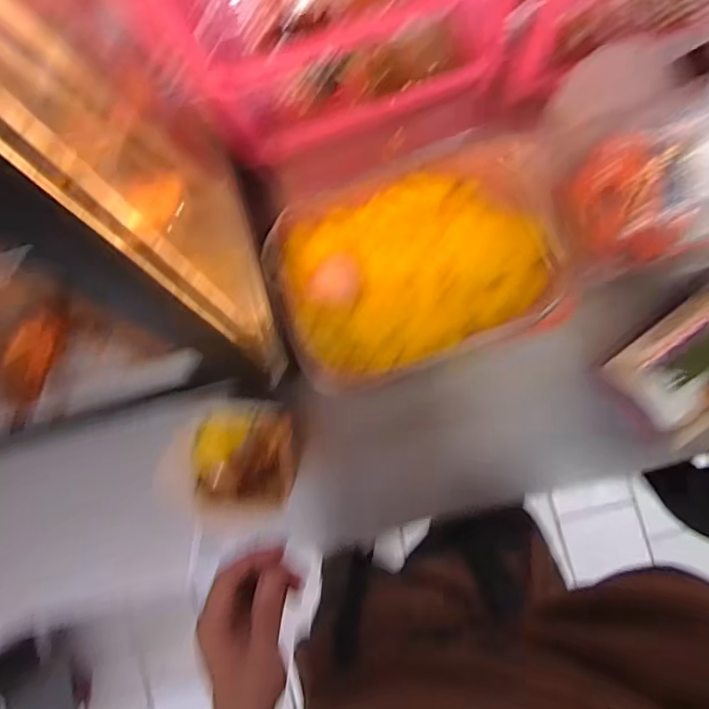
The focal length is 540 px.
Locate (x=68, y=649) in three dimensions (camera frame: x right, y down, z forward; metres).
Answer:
(-0.918, 0.946, 1.719)

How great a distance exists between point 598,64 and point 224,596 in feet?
1.992

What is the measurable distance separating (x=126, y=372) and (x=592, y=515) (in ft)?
4.337

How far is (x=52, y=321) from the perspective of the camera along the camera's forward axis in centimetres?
50.7

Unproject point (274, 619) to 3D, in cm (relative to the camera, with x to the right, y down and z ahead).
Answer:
(-5.7, 18.9, 38.3)

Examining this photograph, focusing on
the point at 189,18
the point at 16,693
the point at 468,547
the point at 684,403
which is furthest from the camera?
the point at 16,693

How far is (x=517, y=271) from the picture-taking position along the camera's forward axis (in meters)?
0.568

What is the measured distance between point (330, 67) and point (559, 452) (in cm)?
116.6

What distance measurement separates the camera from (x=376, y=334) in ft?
1.964

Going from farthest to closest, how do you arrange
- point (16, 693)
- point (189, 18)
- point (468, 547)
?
point (16, 693), point (468, 547), point (189, 18)

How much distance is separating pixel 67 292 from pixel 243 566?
0.301 metres

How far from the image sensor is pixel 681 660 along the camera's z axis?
0.306 meters

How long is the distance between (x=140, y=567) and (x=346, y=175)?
66.32 inches

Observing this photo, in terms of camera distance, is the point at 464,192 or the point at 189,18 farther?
the point at 464,192

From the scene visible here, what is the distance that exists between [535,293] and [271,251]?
0.294m

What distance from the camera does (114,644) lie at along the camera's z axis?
5.833ft

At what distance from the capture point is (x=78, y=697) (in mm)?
1699

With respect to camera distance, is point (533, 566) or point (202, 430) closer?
point (533, 566)

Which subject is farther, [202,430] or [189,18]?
[202,430]

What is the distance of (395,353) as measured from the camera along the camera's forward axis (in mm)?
599

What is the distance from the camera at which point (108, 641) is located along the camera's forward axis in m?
1.772

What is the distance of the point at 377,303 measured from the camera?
587 millimetres

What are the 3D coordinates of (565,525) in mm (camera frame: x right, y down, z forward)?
(573, 466, 1459)
